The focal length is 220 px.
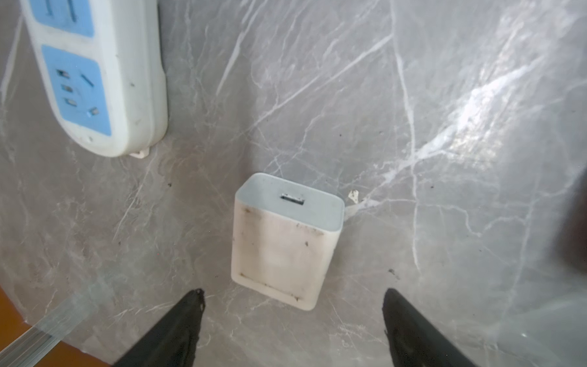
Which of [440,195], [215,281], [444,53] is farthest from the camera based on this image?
[215,281]

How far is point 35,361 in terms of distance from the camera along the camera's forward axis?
1.369ft

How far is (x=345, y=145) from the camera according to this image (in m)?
0.110

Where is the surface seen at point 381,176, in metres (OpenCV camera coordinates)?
(0.045, -0.003, 0.112)

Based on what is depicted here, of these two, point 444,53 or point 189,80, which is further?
point 189,80

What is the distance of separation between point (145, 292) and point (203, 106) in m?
0.210

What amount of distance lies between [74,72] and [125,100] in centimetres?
2.6

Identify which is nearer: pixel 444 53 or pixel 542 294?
pixel 444 53

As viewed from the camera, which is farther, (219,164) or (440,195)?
(219,164)

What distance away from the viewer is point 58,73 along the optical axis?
0.104 metres

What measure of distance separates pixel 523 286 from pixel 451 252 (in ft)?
0.129

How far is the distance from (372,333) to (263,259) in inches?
4.33

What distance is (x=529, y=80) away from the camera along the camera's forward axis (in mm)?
81

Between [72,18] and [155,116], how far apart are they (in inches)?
1.80

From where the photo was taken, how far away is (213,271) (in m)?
0.185

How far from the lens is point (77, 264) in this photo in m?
0.249

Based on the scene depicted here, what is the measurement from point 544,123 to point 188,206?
19.3 cm

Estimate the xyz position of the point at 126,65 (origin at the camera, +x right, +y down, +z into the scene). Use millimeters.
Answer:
(-75, -50, 97)

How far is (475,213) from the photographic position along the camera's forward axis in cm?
10.7

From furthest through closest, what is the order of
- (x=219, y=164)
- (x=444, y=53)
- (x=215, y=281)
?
1. (x=215, y=281)
2. (x=219, y=164)
3. (x=444, y=53)

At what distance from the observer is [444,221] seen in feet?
0.371

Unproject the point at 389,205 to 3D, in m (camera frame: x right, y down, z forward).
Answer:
(0.051, 0.011, 0.118)

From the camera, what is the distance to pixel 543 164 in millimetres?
91
